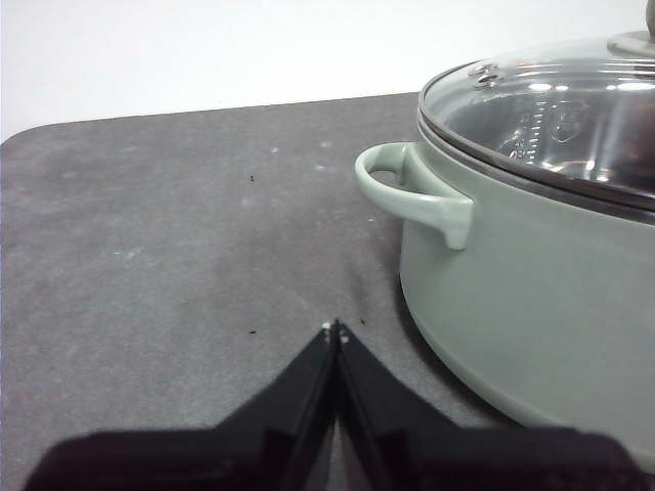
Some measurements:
So how far away from us is pixel (x=370, y=310) in this picture in metres? 0.325 meters
What's the z-distance of pixel (x=509, y=259) from the camera in metres? 0.185 meters
Which has the lower depth value, pixel (x=635, y=215) or pixel (x=284, y=142)? Pixel (x=635, y=215)
